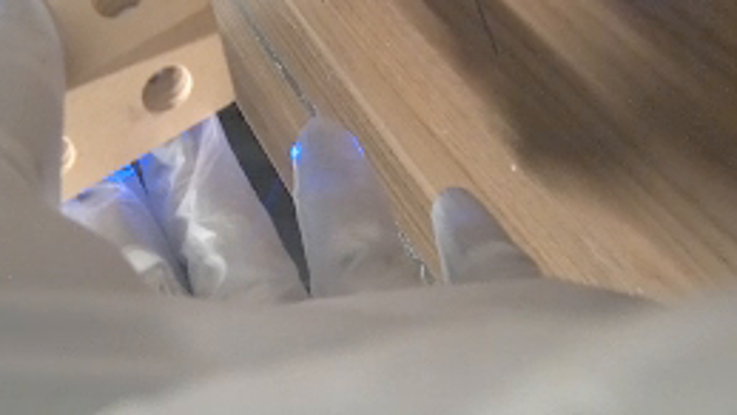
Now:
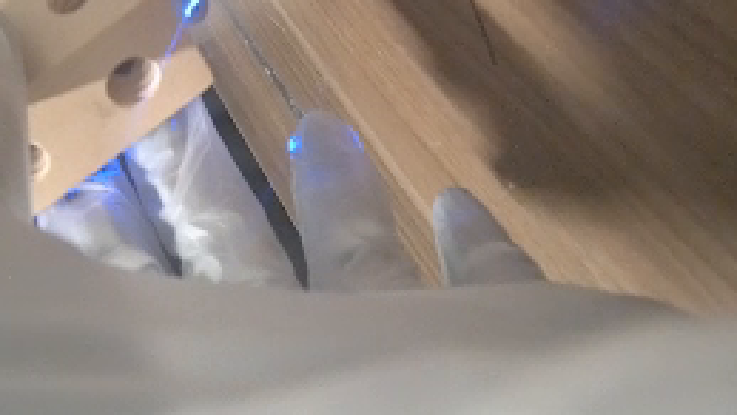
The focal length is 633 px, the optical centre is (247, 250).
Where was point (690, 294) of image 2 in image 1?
[676, 261]
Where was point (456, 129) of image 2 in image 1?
[461, 116]
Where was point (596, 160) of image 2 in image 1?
[590, 141]
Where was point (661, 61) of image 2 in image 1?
[645, 47]
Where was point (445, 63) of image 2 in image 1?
[450, 55]
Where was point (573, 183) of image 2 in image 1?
[570, 163]
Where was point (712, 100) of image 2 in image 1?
[690, 82]
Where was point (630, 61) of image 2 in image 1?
[617, 48]
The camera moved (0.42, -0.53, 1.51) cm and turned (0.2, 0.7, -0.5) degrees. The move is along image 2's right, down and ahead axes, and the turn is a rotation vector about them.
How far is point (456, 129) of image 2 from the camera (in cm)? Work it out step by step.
Match in image 1: (461, 116)
Lens distortion: small, but non-square pixels can throw off triangulation
Depth ~ 22.3 cm
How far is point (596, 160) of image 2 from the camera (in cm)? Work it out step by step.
Match in image 1: (590, 141)
Lens distortion: small, but non-square pixels can throw off triangulation
Depth ~ 15.8 cm
